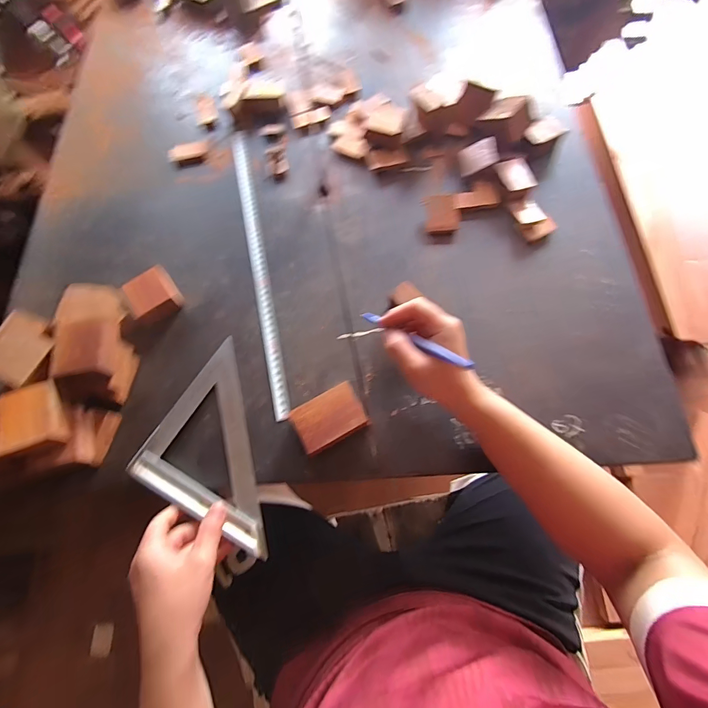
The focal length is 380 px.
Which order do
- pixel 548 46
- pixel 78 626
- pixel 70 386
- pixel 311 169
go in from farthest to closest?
pixel 78 626 > pixel 548 46 > pixel 311 169 > pixel 70 386

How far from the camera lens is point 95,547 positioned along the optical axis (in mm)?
1243

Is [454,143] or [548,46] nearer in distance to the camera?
[454,143]

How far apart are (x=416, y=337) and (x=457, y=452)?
157 mm

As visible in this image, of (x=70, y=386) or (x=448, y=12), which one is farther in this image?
(x=448, y=12)

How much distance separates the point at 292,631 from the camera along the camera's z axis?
525 mm

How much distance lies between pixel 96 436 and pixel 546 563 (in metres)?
0.615

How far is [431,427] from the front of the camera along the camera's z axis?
1.513 ft

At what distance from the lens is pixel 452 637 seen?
0.396 m

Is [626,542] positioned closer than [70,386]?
Yes

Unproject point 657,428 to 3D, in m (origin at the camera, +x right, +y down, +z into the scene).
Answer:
(0.357, 0.087, 0.452)

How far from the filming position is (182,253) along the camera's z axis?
0.577 m

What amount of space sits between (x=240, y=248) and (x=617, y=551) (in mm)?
577

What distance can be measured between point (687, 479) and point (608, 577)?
3.792 ft

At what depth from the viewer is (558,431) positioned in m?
0.452

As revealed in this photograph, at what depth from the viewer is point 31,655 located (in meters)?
1.109

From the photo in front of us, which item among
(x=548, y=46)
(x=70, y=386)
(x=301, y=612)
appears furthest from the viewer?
(x=548, y=46)

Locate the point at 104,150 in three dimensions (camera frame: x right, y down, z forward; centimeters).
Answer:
(-41.6, -34.1, 64.1)

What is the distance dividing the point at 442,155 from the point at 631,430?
464 mm

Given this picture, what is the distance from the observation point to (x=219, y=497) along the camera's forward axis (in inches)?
17.14

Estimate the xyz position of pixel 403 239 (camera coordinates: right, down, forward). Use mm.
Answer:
(71, -165, 551)

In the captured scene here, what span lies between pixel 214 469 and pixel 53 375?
0.649 ft

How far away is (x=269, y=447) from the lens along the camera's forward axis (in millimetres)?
461
